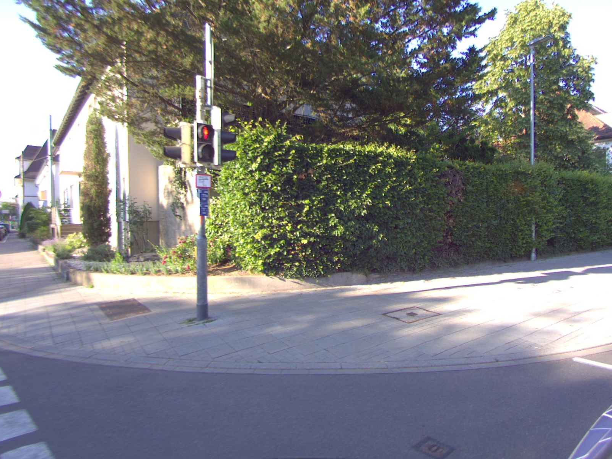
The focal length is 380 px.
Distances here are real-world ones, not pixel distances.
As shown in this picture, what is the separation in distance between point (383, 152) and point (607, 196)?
12474 millimetres

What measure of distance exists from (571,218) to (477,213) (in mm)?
6055

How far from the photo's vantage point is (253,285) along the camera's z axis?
7.58 m

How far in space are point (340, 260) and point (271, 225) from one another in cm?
166

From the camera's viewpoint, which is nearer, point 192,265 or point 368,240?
point 368,240

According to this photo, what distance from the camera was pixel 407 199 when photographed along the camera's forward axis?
8473 millimetres

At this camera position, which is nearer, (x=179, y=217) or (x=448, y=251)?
(x=448, y=251)

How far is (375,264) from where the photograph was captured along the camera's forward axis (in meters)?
8.53

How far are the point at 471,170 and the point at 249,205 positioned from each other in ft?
20.1

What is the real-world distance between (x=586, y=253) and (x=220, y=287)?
13750 millimetres

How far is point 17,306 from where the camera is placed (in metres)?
7.06

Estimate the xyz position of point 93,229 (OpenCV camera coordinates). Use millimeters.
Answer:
(-7325, -5, 13159)

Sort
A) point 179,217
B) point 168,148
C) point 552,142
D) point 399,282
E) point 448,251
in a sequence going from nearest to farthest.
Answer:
point 168,148
point 399,282
point 448,251
point 179,217
point 552,142

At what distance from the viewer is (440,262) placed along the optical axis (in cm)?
968

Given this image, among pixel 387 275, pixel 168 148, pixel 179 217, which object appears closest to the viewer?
pixel 168 148

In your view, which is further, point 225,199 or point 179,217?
point 179,217

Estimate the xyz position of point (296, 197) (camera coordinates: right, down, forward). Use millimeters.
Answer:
(-189, -624, 7574)

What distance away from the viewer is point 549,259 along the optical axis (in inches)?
469

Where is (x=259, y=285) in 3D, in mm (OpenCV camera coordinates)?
(-918, 1075, 7596)

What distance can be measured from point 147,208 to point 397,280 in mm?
8782

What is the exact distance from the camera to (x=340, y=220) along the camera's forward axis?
7776 millimetres

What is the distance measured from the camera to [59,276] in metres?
10.2

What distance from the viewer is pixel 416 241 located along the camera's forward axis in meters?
9.10
